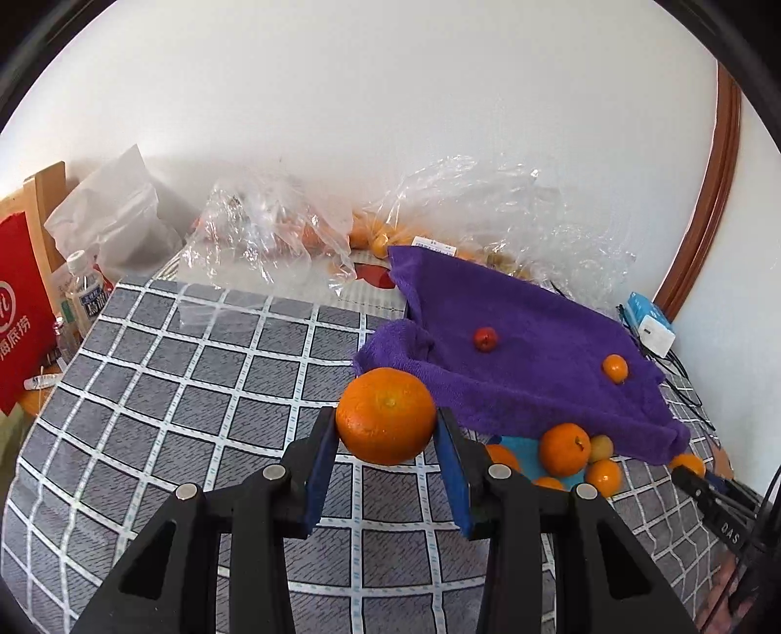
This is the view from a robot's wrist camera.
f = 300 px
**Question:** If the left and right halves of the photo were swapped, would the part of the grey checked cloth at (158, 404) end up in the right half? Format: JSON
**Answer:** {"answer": "yes"}

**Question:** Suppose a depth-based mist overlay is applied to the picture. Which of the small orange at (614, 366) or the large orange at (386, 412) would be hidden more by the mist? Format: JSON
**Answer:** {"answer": "the small orange"}

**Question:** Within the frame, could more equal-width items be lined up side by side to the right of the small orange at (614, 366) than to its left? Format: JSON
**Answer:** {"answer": "no"}

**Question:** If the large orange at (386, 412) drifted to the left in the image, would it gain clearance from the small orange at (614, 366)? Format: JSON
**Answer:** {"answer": "yes"}

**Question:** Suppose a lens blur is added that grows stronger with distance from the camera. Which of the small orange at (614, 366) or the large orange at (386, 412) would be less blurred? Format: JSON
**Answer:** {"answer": "the large orange"}

